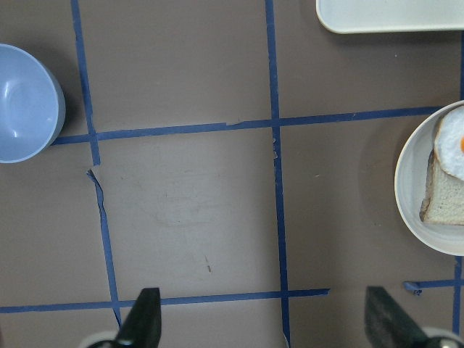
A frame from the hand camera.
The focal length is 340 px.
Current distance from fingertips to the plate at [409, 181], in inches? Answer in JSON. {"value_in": 14.1}
